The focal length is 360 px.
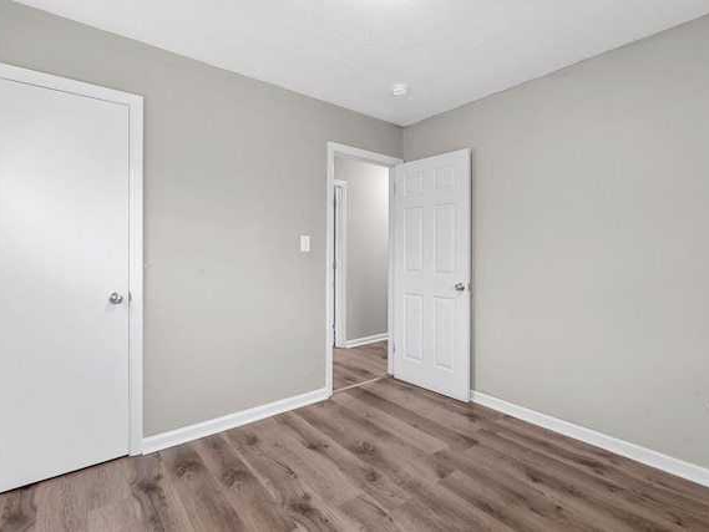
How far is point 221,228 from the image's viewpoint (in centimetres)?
247

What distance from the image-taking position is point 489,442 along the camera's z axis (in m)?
2.38

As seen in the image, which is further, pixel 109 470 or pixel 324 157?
pixel 324 157

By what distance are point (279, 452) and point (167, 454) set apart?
2.27 feet

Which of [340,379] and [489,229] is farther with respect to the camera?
[340,379]

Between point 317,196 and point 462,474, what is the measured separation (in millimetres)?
2198

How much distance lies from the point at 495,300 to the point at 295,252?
166 centimetres

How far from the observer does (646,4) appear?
187 centimetres

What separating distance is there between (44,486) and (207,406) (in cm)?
88

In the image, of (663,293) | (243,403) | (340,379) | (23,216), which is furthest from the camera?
(340,379)

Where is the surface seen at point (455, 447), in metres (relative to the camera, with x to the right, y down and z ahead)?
(0.64, 1.16, 2.30)

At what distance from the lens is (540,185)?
265 cm

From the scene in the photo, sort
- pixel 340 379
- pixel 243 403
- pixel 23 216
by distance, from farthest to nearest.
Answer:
1. pixel 340 379
2. pixel 243 403
3. pixel 23 216

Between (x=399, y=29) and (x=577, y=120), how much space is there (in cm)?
136

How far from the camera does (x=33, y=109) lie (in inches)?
71.4

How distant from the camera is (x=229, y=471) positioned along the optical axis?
202 cm

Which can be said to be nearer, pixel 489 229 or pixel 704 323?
pixel 704 323

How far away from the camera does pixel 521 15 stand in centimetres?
194

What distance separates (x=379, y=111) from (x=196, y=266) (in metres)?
2.08

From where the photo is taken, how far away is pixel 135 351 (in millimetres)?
2127

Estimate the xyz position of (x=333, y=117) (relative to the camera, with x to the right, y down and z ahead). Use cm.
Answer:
(-19, -127, 306)

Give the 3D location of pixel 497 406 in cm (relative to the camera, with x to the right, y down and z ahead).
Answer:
(114, 112, 289)

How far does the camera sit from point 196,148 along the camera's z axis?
235 cm
